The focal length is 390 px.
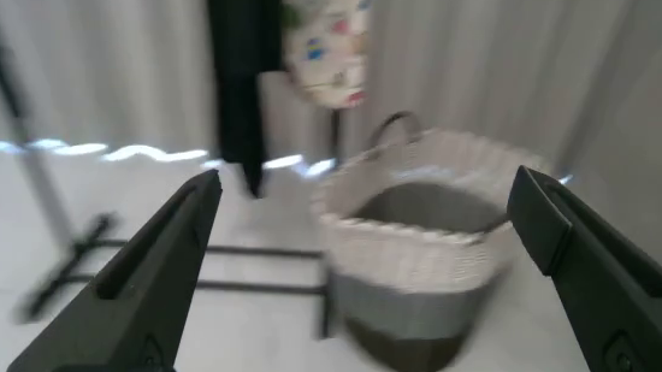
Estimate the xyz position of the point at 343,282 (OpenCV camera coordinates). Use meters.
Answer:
(0.025, 0.195, 0.790)

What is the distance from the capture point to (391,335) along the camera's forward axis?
0.811 m

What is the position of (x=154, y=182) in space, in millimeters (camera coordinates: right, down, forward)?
(-637, -12, 1415)

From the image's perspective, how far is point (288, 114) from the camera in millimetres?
1502

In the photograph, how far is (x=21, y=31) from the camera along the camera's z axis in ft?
4.323

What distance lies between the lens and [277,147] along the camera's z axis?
1.571 m

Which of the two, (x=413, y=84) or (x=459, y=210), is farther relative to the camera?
(x=413, y=84)

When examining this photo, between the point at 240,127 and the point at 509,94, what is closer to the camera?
the point at 240,127

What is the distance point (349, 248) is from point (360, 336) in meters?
0.297

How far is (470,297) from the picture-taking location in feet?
2.457

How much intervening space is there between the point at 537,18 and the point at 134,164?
1501 mm

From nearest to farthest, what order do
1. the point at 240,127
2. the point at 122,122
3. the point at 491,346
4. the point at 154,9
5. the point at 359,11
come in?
the point at 359,11, the point at 240,127, the point at 491,346, the point at 154,9, the point at 122,122

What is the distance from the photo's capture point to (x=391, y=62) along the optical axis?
134.8cm

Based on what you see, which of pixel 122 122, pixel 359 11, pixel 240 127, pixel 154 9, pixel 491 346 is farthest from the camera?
pixel 122 122

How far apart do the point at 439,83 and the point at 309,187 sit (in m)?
0.599

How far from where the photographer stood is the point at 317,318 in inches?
40.24

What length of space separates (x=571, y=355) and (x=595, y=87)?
93.3 centimetres

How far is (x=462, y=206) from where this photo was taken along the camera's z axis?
1.012 meters

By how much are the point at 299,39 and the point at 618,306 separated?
0.713 meters

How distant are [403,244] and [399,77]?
2.898 ft

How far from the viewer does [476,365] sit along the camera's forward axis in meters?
0.934

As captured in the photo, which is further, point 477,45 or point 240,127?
point 477,45

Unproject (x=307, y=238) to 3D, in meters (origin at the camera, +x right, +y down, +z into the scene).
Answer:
(-0.077, 0.172, 1.267)
